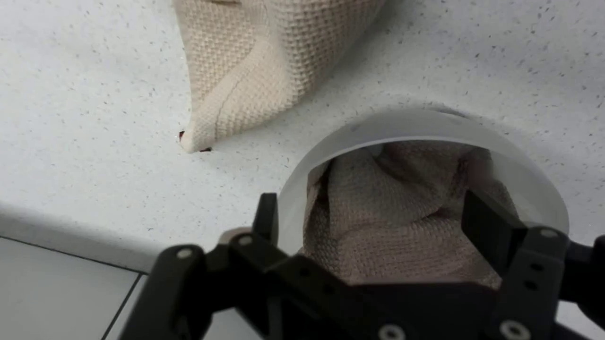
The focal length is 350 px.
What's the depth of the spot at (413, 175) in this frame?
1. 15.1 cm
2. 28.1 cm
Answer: 2
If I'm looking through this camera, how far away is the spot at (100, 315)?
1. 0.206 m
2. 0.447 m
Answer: 2
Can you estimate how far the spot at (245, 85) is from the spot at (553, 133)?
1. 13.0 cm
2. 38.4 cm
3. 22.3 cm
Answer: 3
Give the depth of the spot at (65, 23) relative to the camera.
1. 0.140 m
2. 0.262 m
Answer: 2
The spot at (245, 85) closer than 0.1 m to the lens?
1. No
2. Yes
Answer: 1
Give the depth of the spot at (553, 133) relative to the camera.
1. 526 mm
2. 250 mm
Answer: 2
